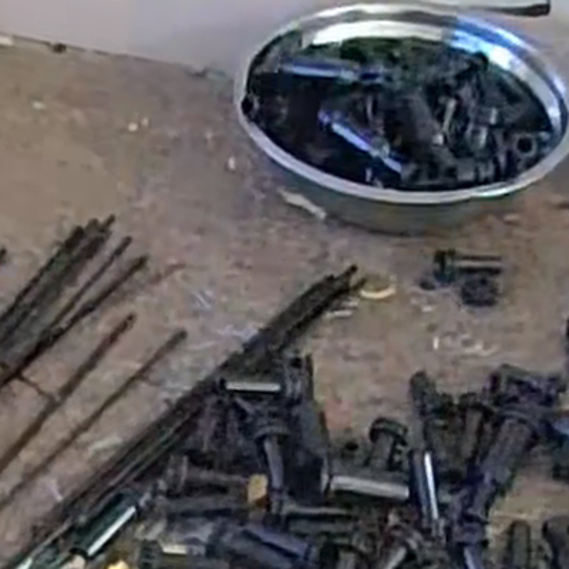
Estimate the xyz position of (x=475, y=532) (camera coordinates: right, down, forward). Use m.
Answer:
(0.087, 0.112, 0.492)

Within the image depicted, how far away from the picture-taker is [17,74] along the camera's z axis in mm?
784

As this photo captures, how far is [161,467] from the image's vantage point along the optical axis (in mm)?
512

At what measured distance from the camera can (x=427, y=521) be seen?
0.488m

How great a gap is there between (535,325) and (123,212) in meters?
0.247

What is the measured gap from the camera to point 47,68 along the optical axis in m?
0.796

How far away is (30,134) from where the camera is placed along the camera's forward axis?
2.392ft

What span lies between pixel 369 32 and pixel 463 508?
0.344m

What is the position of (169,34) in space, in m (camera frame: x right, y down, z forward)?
(-0.080, -0.173, 0.825)

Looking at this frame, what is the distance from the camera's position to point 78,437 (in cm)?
54.0

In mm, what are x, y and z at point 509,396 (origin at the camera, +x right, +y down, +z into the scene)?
(114, 57, 558)

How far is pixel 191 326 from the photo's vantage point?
23.60 inches

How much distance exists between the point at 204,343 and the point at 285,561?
0.495ft

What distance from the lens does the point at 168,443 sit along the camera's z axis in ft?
1.717

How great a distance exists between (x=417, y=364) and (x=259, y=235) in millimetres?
134

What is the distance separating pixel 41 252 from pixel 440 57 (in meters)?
0.297

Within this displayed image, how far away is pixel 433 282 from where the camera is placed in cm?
63.4
